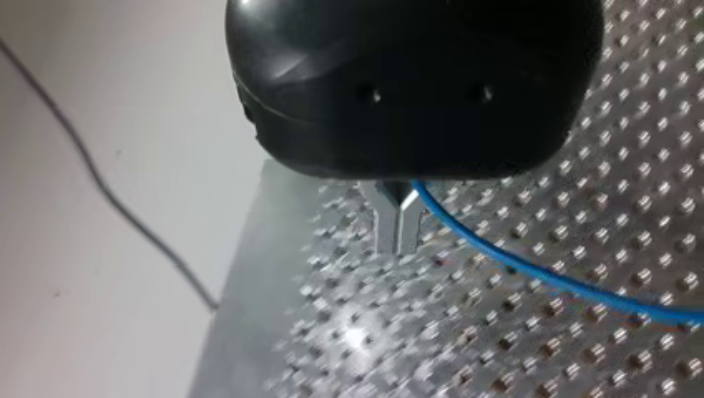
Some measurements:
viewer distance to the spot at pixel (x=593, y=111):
29.8 centimetres
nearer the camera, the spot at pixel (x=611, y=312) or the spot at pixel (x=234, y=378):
the spot at pixel (x=611, y=312)
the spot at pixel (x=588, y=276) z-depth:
26.3 centimetres
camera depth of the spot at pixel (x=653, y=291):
24.9 centimetres
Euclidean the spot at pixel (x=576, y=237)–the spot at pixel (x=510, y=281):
4.2 centimetres
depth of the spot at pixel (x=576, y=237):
27.2 centimetres
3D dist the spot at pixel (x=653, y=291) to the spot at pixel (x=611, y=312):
2.2 centimetres
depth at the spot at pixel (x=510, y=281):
27.3 centimetres
